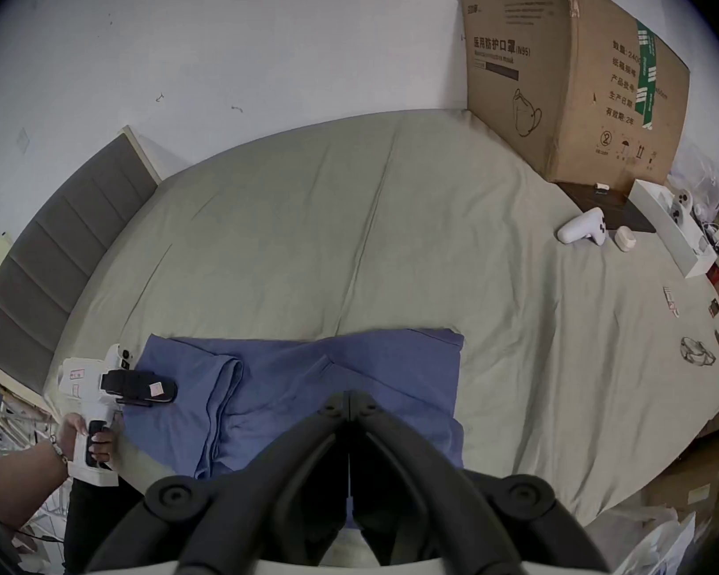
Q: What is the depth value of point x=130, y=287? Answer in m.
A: Depth: 0.445 metres.
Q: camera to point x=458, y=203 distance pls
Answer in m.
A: The depth is 0.412 metres.
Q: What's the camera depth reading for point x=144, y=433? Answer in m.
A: Approximately 0.226 metres.
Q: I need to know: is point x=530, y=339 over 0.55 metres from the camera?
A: no
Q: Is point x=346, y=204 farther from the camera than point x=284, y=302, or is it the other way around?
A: point x=346, y=204
